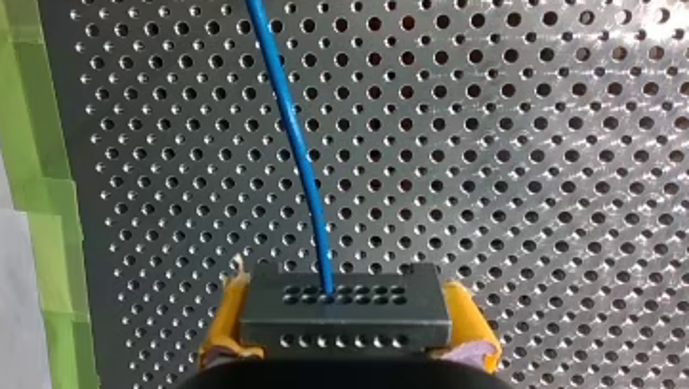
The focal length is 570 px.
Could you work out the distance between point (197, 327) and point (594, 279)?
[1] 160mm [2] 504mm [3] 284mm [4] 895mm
[3] 284mm
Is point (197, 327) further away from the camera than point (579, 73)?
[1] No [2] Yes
[2] Yes
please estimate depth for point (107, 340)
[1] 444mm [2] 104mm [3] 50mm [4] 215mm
[1] 444mm
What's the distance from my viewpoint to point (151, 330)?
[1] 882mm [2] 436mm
[2] 436mm
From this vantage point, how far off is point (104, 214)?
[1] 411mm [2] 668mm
[1] 411mm
